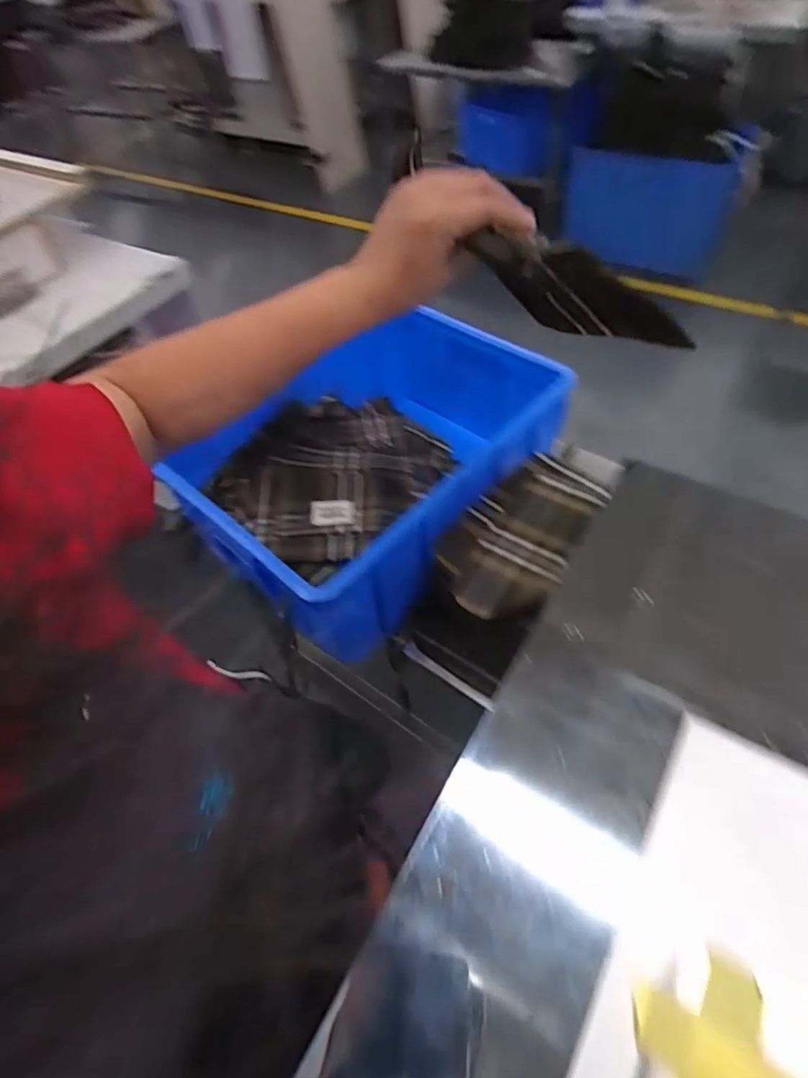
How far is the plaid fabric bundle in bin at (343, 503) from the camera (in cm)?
90.5
